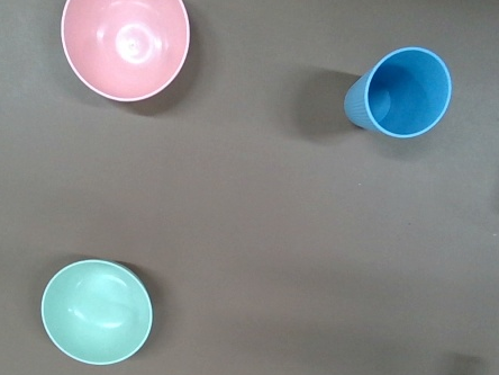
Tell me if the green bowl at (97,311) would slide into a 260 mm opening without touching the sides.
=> Yes.
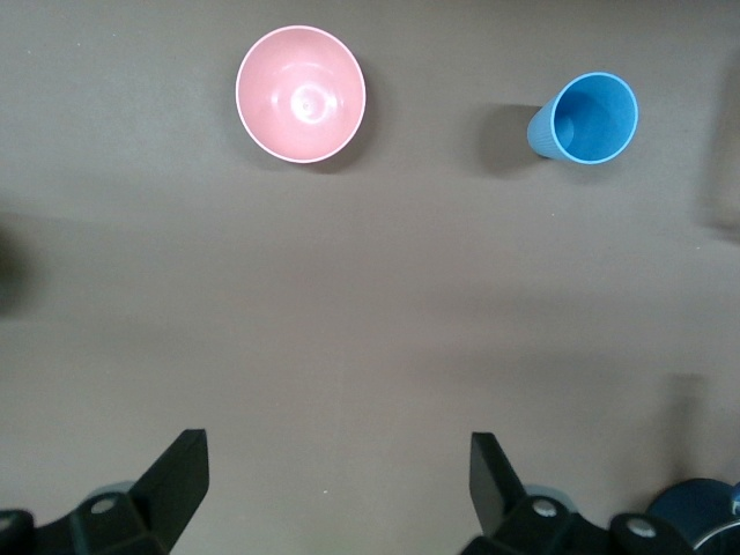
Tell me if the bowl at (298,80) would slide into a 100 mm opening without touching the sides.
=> No.
